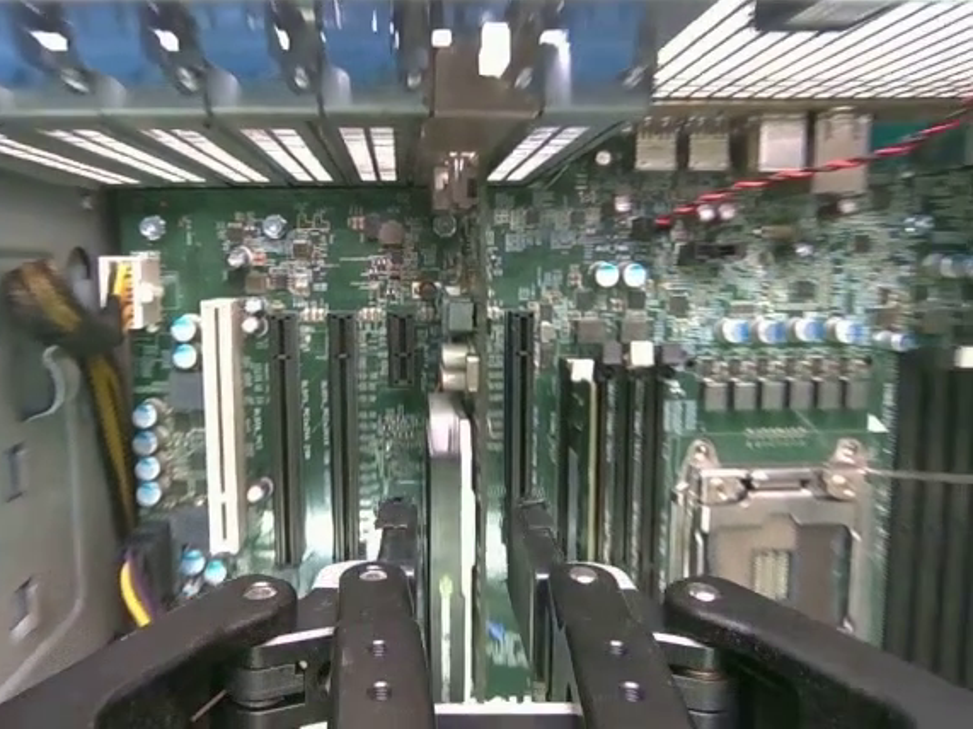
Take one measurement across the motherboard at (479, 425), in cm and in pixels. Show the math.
True size ≈ 27.2 cm
Edge pixels: (136, 465), (894, 378)
Size in pixels = √((894 − 136)² + (465 − 378)²) = 763 px
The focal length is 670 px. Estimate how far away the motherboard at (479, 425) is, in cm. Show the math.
Depth = focal length × true size / size in pixels = 670 × 27.2 / 763 = 23.9 cm
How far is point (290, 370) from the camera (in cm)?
23.3
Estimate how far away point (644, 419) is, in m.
0.237
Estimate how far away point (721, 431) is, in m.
0.242
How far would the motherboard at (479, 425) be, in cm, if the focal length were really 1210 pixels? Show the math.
Depth = focal length × true size / size in pixels = 1210 × 27.2 / 763 = 43.1 cm
